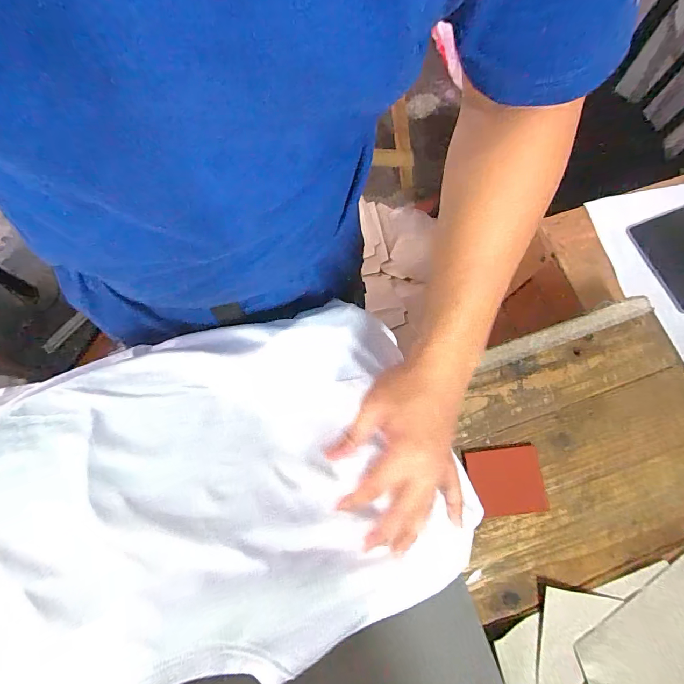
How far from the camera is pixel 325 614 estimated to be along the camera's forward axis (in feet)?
1.028

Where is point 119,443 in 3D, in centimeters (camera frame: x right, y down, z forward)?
(-20.5, 9.4, 36.0)

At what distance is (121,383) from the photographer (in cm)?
38.0

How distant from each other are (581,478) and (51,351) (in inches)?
52.90

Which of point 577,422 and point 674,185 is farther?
point 674,185

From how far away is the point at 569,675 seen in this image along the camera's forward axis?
16.52 inches

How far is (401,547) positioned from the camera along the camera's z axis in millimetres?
323

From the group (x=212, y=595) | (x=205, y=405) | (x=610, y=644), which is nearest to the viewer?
(x=212, y=595)

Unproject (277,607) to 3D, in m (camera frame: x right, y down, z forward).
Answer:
(-0.051, 0.212, 0.312)

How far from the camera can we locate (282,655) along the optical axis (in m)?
0.302

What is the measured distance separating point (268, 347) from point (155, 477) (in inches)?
6.06

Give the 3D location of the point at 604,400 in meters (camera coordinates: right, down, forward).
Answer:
(0.343, 0.076, 0.512)

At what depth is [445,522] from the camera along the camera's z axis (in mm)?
337

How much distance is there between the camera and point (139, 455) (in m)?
0.359

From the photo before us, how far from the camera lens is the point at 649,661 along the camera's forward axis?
1.379ft

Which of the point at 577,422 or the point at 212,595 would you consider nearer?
the point at 212,595

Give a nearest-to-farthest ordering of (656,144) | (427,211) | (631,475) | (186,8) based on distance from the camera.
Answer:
(186,8), (631,475), (656,144), (427,211)

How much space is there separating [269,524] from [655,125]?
1207 mm

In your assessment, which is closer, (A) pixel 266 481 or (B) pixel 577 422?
(A) pixel 266 481

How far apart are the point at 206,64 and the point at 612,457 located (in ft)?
1.916

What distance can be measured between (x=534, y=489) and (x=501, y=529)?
0.063 m

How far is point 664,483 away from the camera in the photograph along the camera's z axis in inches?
18.89

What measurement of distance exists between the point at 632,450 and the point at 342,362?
0.400 meters
